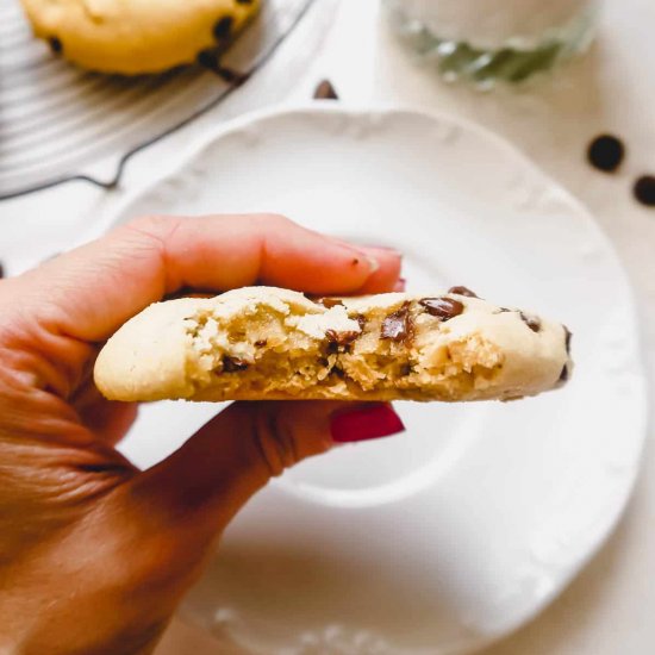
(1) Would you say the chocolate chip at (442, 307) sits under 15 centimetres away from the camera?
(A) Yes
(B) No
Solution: B
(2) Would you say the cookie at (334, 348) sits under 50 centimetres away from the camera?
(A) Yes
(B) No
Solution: A
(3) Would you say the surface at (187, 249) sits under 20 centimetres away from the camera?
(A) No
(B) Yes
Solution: A
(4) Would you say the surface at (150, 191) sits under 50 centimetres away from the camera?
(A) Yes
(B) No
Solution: A
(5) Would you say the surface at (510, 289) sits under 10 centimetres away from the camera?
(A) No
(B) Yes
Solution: A
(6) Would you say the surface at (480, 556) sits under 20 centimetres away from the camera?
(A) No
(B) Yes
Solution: A
